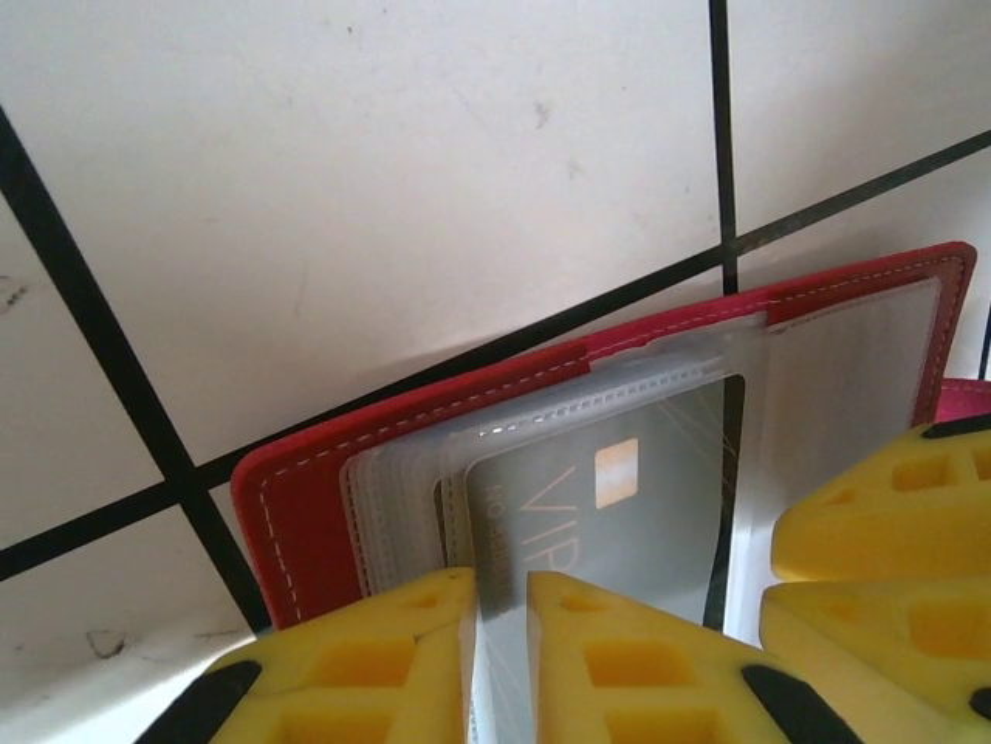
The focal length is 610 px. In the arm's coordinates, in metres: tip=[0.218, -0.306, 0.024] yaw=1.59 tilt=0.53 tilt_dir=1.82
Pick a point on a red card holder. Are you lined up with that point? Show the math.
Red card holder: at (287, 484)
Spot straight below the gripper: (492, 588)
Gap right in the image: about -0.027 m
Gap up in the image: about 0.024 m
Image right, in the arm's axes = (cos(yaw), sin(yaw)) = (cos(1.59), sin(1.59)) = (-0.019, 1.000)
Image up, in the arm's axes = (-sin(yaw), cos(yaw)) = (-1.000, -0.019)
Move = gap right * image right + gap up * image up = -0.027 * (-0.019, 1.000) + 0.024 * (-1.000, -0.019) = (-0.023, -0.027) m
New position = tip + move = (0.218, -0.306) + (-0.023, -0.027) = (0.195, -0.333) m
Length of the move = sqrt((-0.023)^2 + (-0.027)^2) = 0.035 m
Lined up (within 0.02 m)? 0.035 >= 0.02, so no
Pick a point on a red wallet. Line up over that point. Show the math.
Red wallet: at (858, 334)
Spot straight below the gripper: (492, 588)
Gap right in the image: about 0.090 m
Gap up in the image: about 0.028 m
Image right, in the arm's axes = (cos(yaw), sin(yaw)) = (cos(1.59), sin(1.59)) = (-0.019, 1.000)
Image up, in the arm's axes = (-sin(yaw), cos(yaw)) = (-1.000, -0.019)
Move = gap right * image right + gap up * image up = 0.090 * (-0.019, 1.000) + 0.028 * (-1.000, -0.019) = (-0.030, 0.089) m
New position = tip + move = (0.218, -0.306) + (-0.030, 0.089) = (0.188, -0.217) m
Length of the move = sqrt((-0.030)^2 + 0.089^2) = 0.094 m
Lined up already (within 0.02 m)? 0.094 >= 0.02, so no
